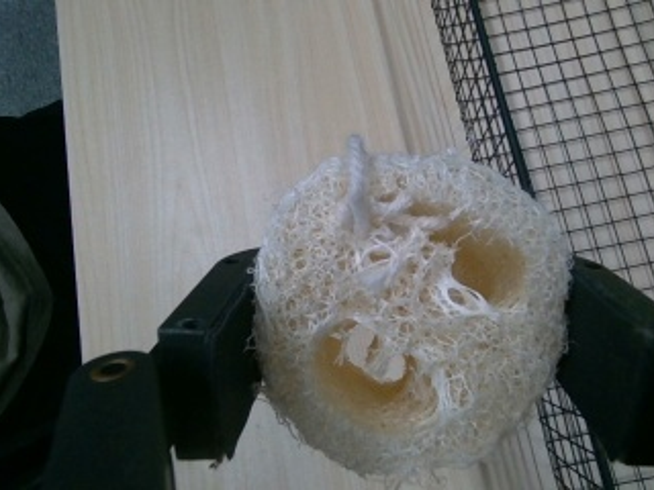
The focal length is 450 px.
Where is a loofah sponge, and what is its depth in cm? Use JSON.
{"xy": [411, 280], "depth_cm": 7.6}
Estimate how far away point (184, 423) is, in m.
0.07
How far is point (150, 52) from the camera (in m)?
0.29
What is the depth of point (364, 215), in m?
0.08
